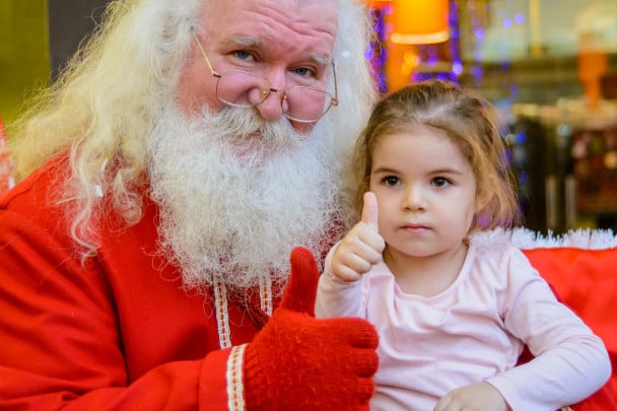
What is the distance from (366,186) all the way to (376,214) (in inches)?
13.2

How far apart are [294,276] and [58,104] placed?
1.04 m

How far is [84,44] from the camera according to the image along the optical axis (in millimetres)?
4420

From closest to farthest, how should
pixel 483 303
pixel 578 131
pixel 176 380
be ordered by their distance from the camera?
pixel 176 380
pixel 483 303
pixel 578 131

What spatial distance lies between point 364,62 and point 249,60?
487 mm

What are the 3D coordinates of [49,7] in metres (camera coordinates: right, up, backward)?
(-1.13, 0.86, -4.24)

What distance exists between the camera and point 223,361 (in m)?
1.48

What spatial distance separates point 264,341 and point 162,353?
1.05 feet

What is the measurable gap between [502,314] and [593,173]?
559cm

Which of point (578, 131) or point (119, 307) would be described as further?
point (578, 131)

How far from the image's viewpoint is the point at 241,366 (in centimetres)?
145

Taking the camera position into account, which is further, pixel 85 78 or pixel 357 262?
pixel 85 78

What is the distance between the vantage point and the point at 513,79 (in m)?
7.79

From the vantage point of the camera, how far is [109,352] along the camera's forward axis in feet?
5.44

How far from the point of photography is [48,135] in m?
2.03

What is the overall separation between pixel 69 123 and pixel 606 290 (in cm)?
126

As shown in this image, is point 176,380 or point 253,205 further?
point 253,205

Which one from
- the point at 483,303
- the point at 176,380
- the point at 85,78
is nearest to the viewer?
the point at 176,380

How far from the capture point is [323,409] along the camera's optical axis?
139 cm

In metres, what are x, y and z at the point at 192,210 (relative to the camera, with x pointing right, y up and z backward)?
(-0.22, -0.01, -1.81)

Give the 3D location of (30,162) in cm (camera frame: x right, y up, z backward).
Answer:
(-58, 9, -205)

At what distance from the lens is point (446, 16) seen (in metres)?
4.92

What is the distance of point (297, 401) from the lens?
1401 mm
